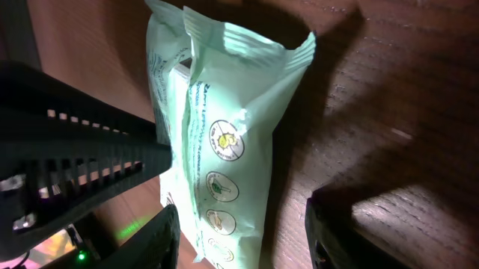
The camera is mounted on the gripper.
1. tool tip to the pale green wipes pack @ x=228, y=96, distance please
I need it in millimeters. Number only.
49
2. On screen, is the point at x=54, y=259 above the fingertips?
no
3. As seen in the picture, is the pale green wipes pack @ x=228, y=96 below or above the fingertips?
above
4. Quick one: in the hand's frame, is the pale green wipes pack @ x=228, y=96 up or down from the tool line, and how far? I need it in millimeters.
up by 46
